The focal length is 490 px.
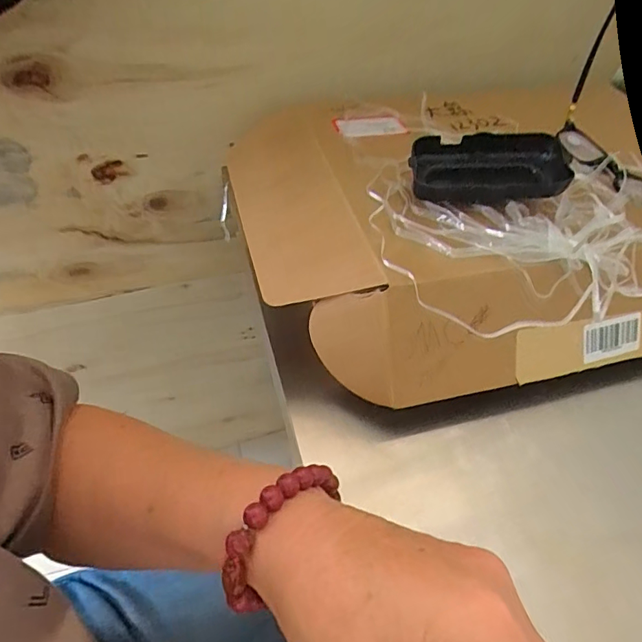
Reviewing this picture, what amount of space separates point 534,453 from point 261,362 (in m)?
0.598

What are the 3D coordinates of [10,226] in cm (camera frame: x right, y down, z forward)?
(-31.8, -9.6, 49.7)

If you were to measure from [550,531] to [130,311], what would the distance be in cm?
56.0

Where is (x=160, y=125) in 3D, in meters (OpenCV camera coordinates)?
(-0.158, -0.191, 0.476)

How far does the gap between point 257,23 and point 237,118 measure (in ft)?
0.312

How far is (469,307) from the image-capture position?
31.6 cm

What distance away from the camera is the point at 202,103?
48.4cm

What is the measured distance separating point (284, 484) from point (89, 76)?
38.5cm

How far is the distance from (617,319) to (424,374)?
0.153 m

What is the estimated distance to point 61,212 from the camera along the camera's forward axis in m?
0.508

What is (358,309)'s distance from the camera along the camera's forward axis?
311 millimetres

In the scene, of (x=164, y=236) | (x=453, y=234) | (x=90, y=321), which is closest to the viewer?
(x=453, y=234)

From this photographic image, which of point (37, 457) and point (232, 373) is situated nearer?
point (37, 457)

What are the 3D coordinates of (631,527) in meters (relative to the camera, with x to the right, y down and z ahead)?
(0.201, 0.134, 0.315)

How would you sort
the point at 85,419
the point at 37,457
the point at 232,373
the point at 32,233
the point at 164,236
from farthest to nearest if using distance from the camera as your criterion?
1. the point at 232,373
2. the point at 164,236
3. the point at 32,233
4. the point at 85,419
5. the point at 37,457

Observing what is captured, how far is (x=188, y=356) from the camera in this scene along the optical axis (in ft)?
2.640

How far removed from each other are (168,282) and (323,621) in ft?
1.759

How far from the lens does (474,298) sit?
1.031 ft

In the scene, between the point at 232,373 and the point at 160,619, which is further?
the point at 232,373

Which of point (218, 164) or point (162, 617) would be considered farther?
point (218, 164)

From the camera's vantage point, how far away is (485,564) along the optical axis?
17.9 cm

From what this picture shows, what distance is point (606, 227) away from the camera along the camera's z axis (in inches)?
12.54

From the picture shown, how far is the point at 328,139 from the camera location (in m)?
0.427
